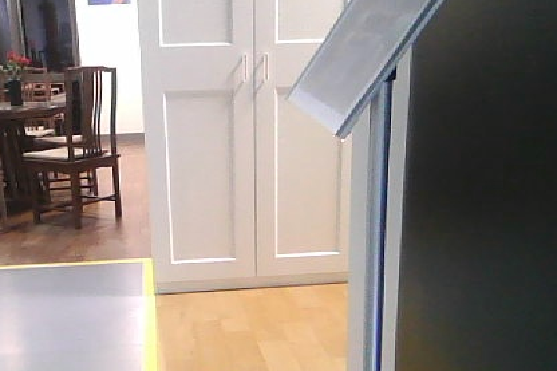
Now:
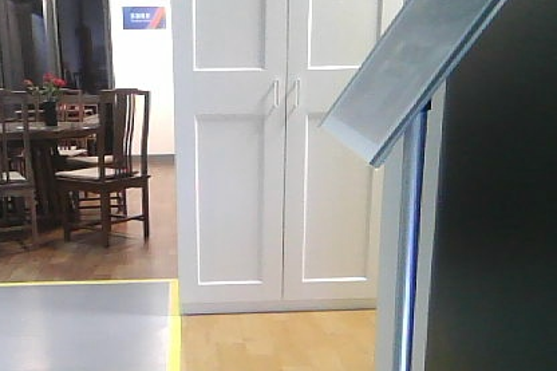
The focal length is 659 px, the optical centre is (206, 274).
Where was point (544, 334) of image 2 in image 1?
[511, 301]
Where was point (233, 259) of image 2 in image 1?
[206, 236]
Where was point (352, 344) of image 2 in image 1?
[326, 318]
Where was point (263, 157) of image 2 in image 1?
[233, 133]
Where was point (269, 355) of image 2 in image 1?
[245, 331]
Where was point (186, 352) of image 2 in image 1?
[162, 332]
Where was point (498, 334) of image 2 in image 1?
[467, 302]
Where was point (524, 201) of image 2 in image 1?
[490, 170]
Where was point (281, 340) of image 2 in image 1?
[256, 316]
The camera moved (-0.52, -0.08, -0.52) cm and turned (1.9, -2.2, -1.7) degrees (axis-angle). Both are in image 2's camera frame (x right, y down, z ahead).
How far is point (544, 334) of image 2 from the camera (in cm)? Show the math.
Match in image 1: (511, 301)
Lens distortion: small
With the camera's turn undone = (511, 301) rotated by (-1.9, 2.2, 1.7) degrees = (542, 333)
Parallax in x = 542 - 544 = -2 px, too small to triangulate
Estimated depth: about 79.1 cm
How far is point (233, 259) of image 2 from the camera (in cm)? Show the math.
Match in image 1: (206, 236)
Lens distortion: small
With the camera's turn undone = (206, 236) rotated by (-1.9, 2.2, 1.7) degrees = (232, 258)
Parallax in x = 232 - 233 = -1 px, too small to triangulate
Estimated depth: about 270.8 cm
